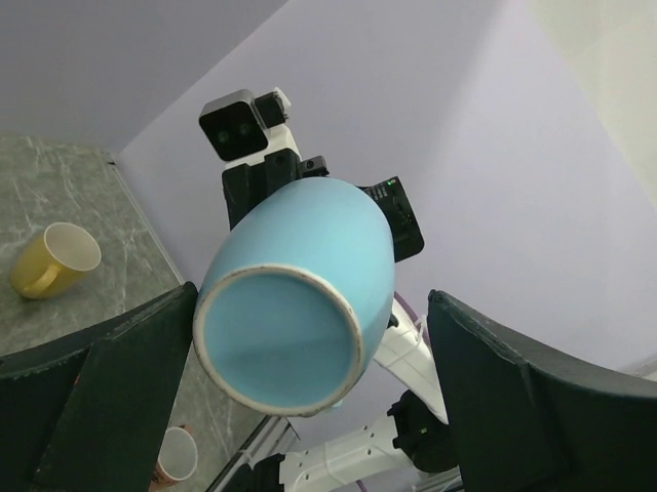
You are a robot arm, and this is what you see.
If the image's left-right axis were reversed, which side of the yellow cup would the glossy light blue mug be on: left or right?
Left

On a slide of this picture viewed from its printed side, which way from the glossy light blue mug is the yellow cup, right or left?
Left

If a ripple spread out evenly in all directions from the camera, which object would it pass first, the glossy light blue mug or the yellow cup?
The glossy light blue mug

